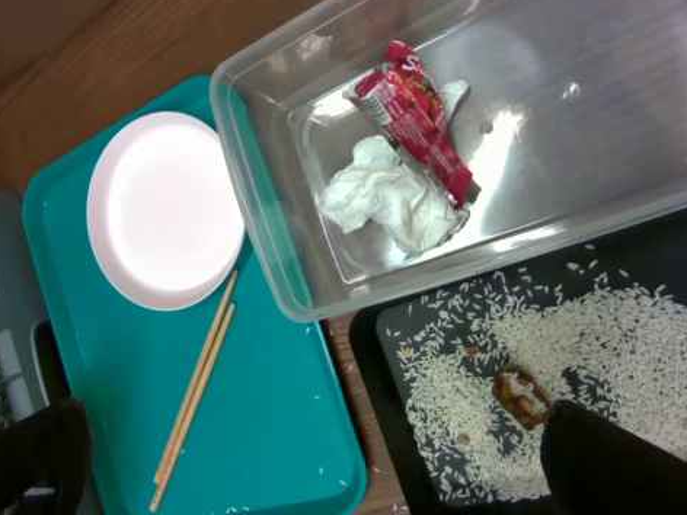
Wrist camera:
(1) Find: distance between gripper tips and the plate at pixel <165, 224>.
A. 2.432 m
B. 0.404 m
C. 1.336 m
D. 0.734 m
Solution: B.
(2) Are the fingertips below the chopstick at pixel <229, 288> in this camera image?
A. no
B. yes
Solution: B.
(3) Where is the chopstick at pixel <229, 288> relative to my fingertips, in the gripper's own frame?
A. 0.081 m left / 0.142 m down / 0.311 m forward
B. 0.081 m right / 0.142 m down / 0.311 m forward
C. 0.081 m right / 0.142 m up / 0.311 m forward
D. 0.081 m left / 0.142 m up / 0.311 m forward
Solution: A.
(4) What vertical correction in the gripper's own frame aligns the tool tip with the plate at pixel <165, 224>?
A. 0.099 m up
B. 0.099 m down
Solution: B.
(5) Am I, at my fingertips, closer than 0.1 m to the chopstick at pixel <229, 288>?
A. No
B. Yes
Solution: A.
